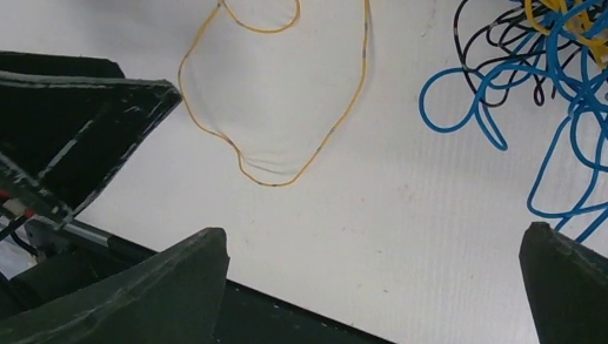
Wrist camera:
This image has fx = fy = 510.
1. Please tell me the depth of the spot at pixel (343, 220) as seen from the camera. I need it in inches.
approximately 12.8 inches
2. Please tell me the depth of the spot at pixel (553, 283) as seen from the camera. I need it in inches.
approximately 4.5 inches
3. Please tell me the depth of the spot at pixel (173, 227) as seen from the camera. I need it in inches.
approximately 17.3 inches
